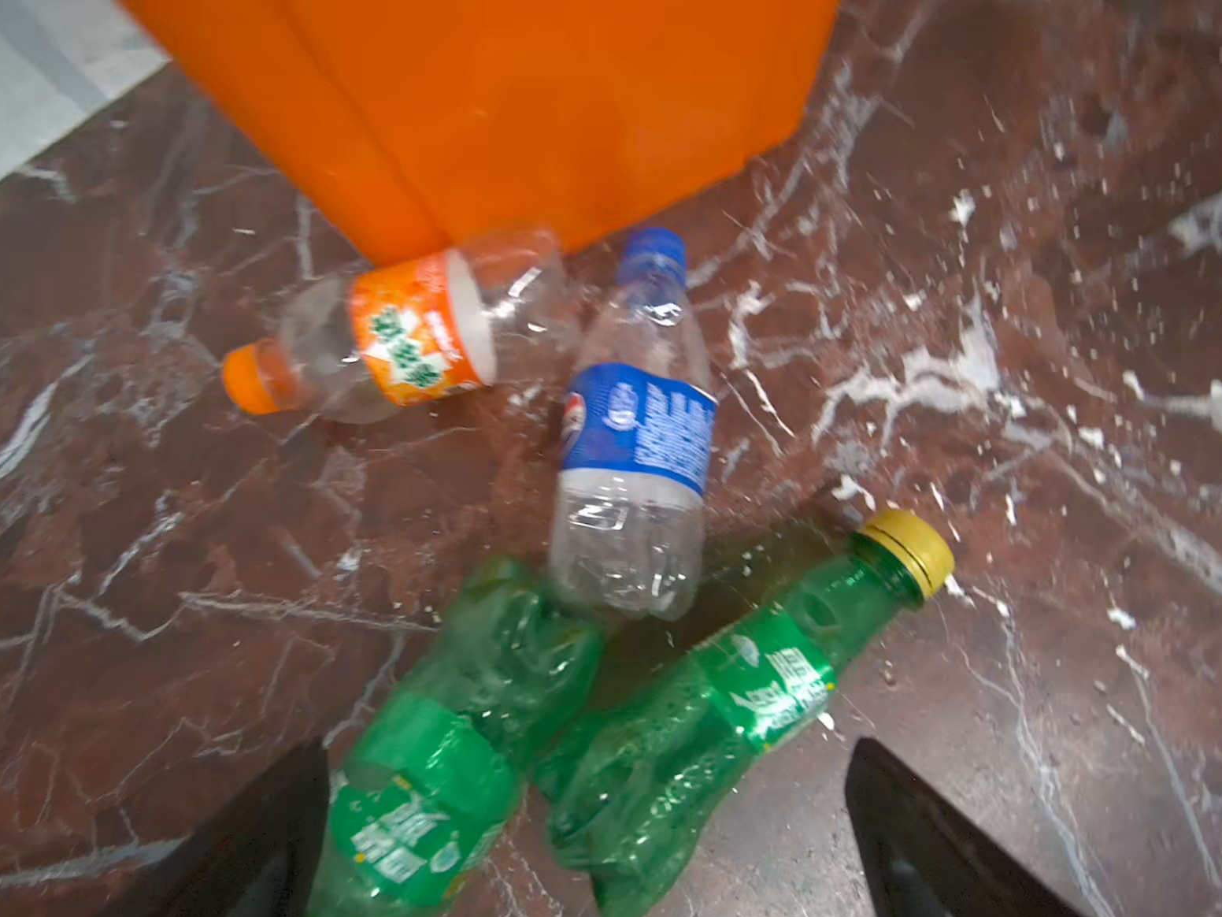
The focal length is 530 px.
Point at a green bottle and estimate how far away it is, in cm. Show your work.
Position in the image: (638, 773)
Endpoints: (567, 867), (886, 511)
Apparent size = √((886 − 567)² + (867 − 511)²) = 478 px
True size ≈ 15.2 cm
Depth = focal length × true size ÷ apparent size = 530 × 15.2 ÷ 478 = 16.9 cm
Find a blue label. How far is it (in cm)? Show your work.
Position in the image: (638, 421)
Endpoints: (564, 410), (712, 439)
Apparent size = √((712 − 564)² + (439 − 410)²) = 151 px
True size ≈ 6.0 cm
Depth = focal length × true size ÷ apparent size = 530 × 6.0 ÷ 151 = 21.1 cm
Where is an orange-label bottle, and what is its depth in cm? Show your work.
Position in the image: (408, 332)
Endpoints: (358, 347), (479, 314)
Apparent size = √((479 − 358)² + (347 − 314)²) = 125 px
True size ≈ 5.1 cm
Depth = focal length × true size ÷ apparent size = 530 × 5.1 ÷ 125 = 21.6 cm
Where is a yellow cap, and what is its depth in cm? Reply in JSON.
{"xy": [896, 529], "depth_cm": 18.3}
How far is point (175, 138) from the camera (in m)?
0.34
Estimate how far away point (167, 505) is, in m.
0.28
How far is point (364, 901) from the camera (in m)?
0.17
